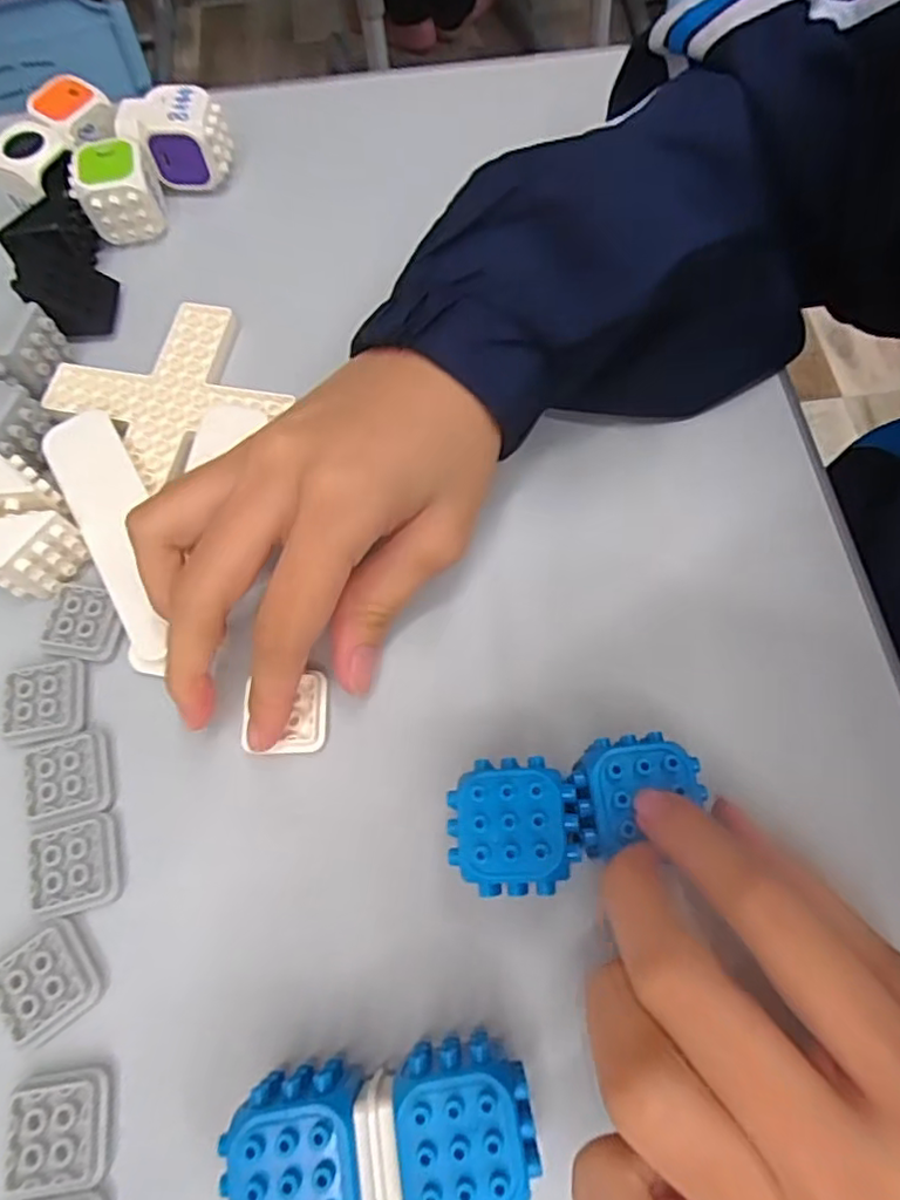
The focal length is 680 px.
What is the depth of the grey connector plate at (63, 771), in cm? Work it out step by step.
Opposite edges: (72, 737), (72, 819)
Actual span ≈ 2.7 cm
Span in pixels = 819 − 737 = 82 px
Distance = focal length × actual span / span in pixels = 680 × 2.7 / 82 = 22.4 cm
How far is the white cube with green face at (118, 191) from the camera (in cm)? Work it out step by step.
Opposite edges: (118, 137), (118, 247)
Actual span ≈ 5.0 cm
Span in pixels = 247 − 137 = 110 px
Distance = focal length × actual span / span in pixels = 680 × 5.0 / 110 = 30.9 cm
